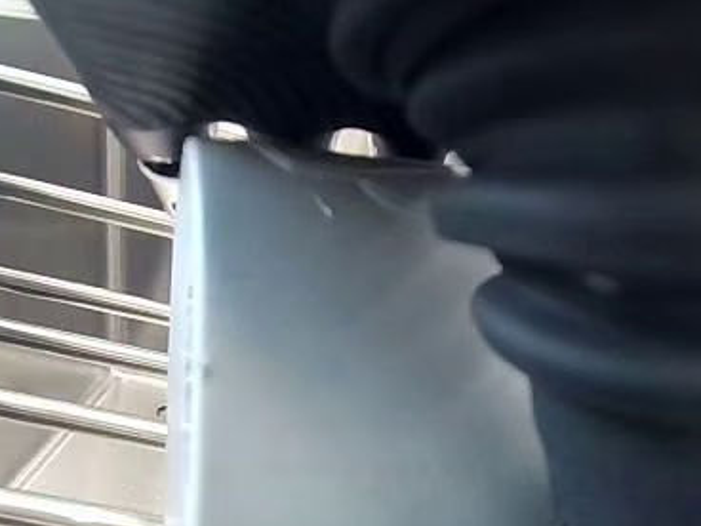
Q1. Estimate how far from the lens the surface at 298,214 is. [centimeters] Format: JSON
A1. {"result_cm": 8.2}

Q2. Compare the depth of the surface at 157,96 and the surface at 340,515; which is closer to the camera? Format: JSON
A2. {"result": "surface at 340,515"}

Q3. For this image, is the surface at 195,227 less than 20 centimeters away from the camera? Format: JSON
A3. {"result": true}

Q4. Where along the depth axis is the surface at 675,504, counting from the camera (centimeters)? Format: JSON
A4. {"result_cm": 5.4}

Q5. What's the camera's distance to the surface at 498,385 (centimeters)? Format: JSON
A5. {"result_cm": 7.4}

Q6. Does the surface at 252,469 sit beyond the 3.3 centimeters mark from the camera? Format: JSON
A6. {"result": true}

